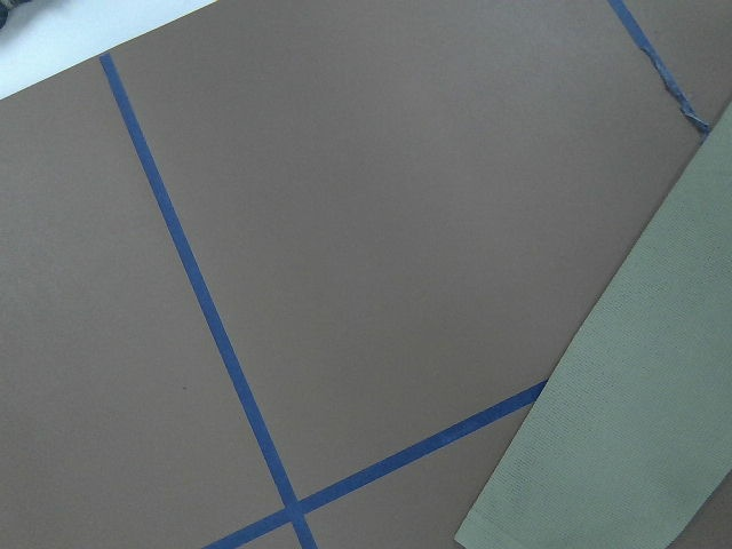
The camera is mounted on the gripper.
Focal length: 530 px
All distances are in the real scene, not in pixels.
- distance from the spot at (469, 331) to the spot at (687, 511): 19.2 centimetres.
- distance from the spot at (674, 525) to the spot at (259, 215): 37.1 centimetres.
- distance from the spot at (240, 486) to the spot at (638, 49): 45.7 centimetres.
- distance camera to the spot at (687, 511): 36.5 centimetres.
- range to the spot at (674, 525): 36.3 centimetres.
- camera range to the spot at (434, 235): 40.7 centimetres.
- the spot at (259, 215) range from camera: 41.6 centimetres.
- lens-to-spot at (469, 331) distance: 39.3 centimetres.
